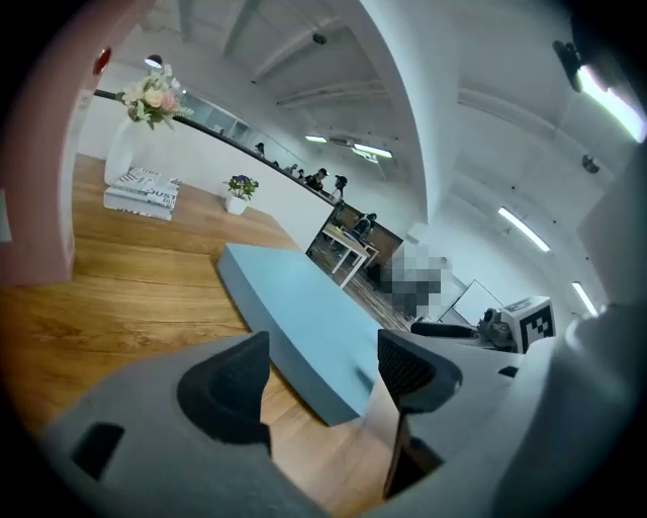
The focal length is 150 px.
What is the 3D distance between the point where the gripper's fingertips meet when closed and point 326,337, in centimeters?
11.4

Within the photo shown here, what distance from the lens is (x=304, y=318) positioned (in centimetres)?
21.5

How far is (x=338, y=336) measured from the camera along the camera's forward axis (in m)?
0.220

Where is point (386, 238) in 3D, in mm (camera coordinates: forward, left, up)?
(4392, -1944, 564)

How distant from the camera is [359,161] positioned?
4.979 metres

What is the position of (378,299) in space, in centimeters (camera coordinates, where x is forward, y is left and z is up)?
(308.6, -120.1, -92.5)

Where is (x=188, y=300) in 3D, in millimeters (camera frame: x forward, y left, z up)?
(173, 193, -64)

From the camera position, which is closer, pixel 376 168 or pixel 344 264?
pixel 344 264

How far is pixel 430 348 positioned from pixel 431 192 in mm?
3271

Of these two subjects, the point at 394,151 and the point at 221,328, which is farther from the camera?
the point at 394,151

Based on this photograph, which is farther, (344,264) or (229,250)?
(344,264)

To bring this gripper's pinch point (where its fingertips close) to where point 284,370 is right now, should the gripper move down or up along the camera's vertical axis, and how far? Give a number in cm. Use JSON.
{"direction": "down", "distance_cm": 9.6}

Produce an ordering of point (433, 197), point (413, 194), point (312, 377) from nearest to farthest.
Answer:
point (312, 377) < point (433, 197) < point (413, 194)

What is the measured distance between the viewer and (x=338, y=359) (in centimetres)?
17.9

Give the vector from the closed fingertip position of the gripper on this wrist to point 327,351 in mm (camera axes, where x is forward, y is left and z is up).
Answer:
(72, 2, -72)

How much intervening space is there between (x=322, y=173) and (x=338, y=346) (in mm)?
3299

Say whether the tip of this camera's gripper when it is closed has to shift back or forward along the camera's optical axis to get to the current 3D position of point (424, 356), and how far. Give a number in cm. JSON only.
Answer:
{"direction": "back", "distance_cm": 6.3}

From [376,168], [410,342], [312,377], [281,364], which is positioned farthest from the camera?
[376,168]

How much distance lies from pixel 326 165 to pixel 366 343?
612.4cm

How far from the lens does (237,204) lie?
0.503 meters

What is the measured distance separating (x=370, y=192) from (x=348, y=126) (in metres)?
2.167

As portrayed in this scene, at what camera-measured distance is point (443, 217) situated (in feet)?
10.785

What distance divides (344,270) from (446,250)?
8.701 feet

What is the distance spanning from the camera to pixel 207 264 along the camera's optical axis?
25.4 cm

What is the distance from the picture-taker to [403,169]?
368.9 centimetres

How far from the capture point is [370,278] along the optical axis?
4.087m

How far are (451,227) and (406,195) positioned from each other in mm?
1597
